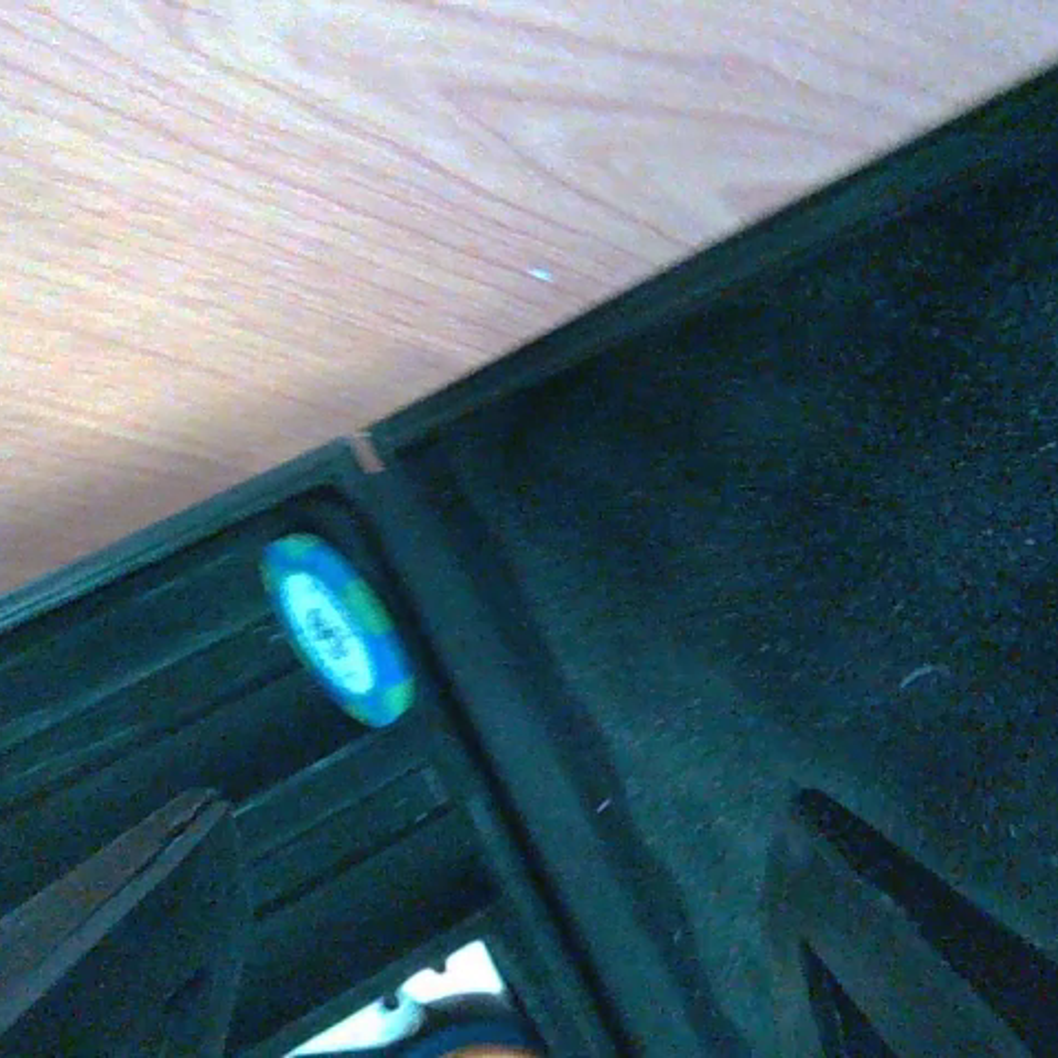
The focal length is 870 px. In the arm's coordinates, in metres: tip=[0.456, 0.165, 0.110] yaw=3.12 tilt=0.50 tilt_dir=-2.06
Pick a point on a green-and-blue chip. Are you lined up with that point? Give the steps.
Green-and-blue chip: pixel (331, 611)
Where the gripper would land: (420, 709)
Error right in the image ≈ -0.016 m
Error up in the image ≈ 0.018 m
Image right, in the arm's axes = (cos(yaw), sin(yaw)) = (cos(3.12), sin(3.12)) = (-1.000, 0.022)
Image up, in the arm's axes = (-sin(yaw), cos(yaw)) = (-0.022, -1.000)
Move = error right * image right + error up * image up = -0.016 * (-1.000, 0.022) + 0.018 * (-0.022, -1.000) = (0.016, -0.018) m
New position = tip + move = (0.456, 0.165) + (0.016, -0.018) = (0.472, 0.147) m
Distance to move = sqrt(0.016^2 + (-0.018)^2) = 0.024 m
Lined up (within 0.02 m)? 0.024 >= 0.02, so no
